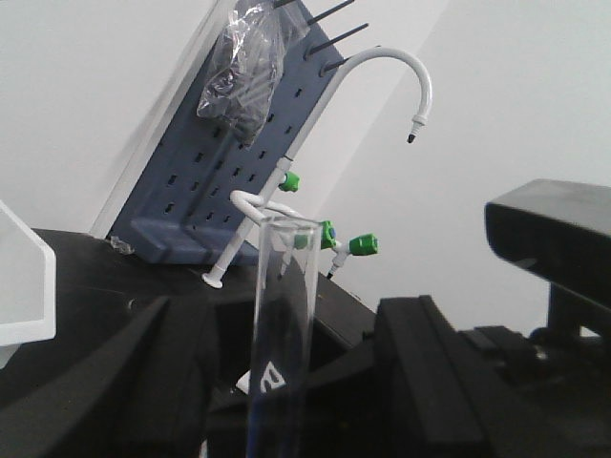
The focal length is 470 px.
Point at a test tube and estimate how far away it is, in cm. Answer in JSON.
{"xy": [289, 240], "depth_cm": 12.5}
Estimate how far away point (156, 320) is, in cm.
10.0
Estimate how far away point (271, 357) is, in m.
0.134
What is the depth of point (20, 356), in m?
0.458
